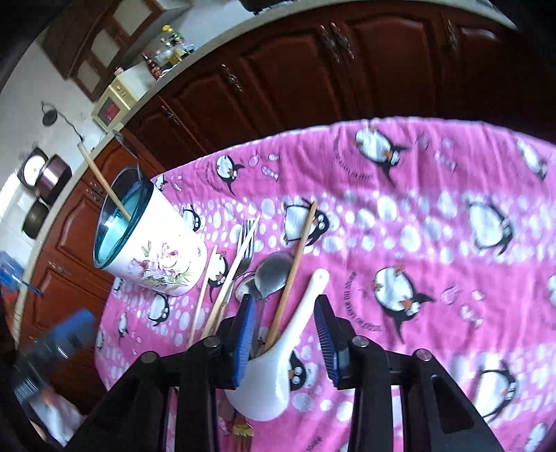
the white flowered holder cup at pixel (156, 250) depth (cm) = 19.3
closest to lens, the wooden chopstick at pixel (104, 181) or the white ceramic spoon at pixel (288, 334) = white ceramic spoon
the pink penguin cloth at pixel (451, 181) observed depth (cm) = 14.4
depth at the fork at pixel (244, 265) (cm) = 23.1
the spot at (451, 185) vs the spot at (213, 374) closest = spot at (213, 374)
camera-to-spot at (185, 183) distance (cm) = 32.3
